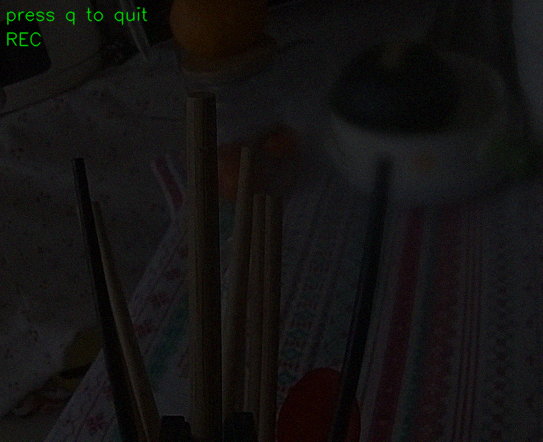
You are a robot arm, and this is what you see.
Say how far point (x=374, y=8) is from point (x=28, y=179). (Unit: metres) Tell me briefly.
Point (x=374, y=8) and point (x=28, y=179) are 0.461 meters apart.
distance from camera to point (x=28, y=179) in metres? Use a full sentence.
The estimated depth of point (x=28, y=179) from the camera is 0.648 meters.
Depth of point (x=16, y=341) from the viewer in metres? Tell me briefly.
The z-distance from the camera to point (x=16, y=341) is 0.657 meters.
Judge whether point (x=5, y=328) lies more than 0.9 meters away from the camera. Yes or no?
No
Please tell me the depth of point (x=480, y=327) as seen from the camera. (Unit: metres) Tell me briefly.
The image puts point (x=480, y=327) at a depth of 0.357 meters.
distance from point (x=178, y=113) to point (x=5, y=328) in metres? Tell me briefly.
The distance of point (x=178, y=113) from point (x=5, y=328) is about 0.348 meters.
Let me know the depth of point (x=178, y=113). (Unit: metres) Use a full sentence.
Seen from the camera, point (x=178, y=113) lies at a depth of 0.654 meters.
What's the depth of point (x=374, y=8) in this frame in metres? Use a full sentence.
In this image, the depth of point (x=374, y=8) is roughly 0.637 meters.
